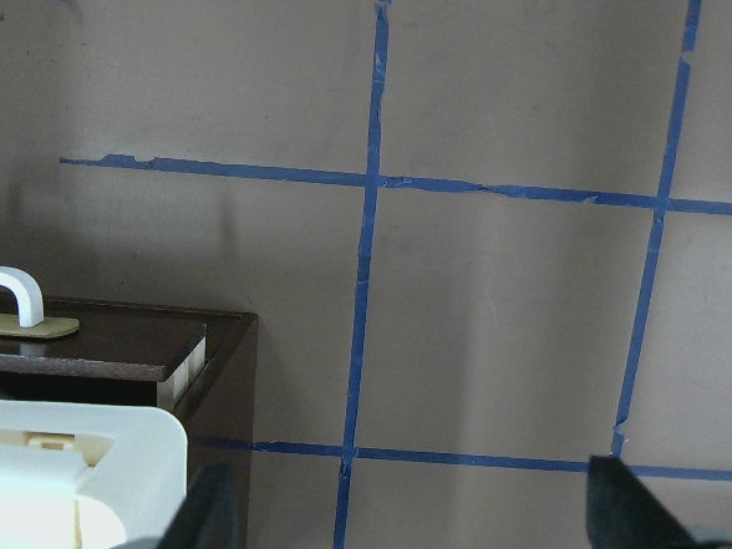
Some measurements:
**Question:** Could you tell me the side and height adjustment to line the gripper up with the handle? Measure in inches. Use signs: + is right and down.
**Answer:** (-8.9, -1.0)

**Question:** Forward gap along the gripper's pointing direction between gripper tips and the handle? Measure in inches.
**Answer:** 7.8

